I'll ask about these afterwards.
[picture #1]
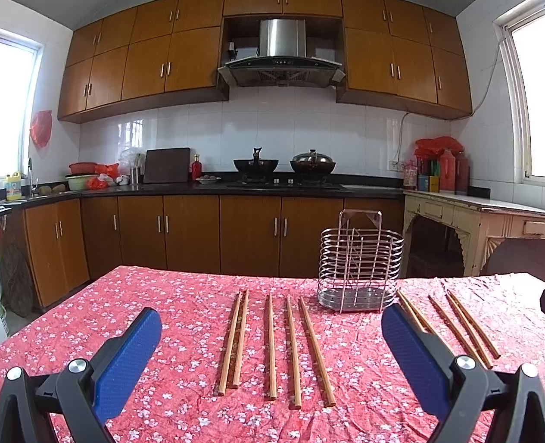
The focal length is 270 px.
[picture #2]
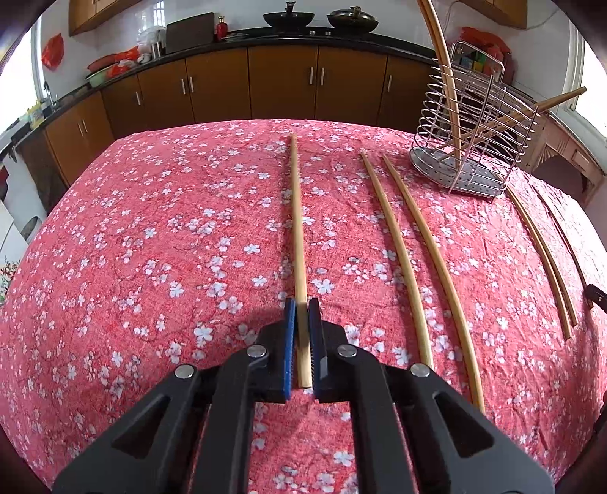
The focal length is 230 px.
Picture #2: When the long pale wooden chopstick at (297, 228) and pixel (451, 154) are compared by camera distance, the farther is pixel (451, 154).
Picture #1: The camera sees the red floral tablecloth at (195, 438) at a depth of 0.17 m.
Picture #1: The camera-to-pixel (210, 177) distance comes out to 2.02 m.
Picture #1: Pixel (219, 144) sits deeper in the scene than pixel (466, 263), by 1.25 m.
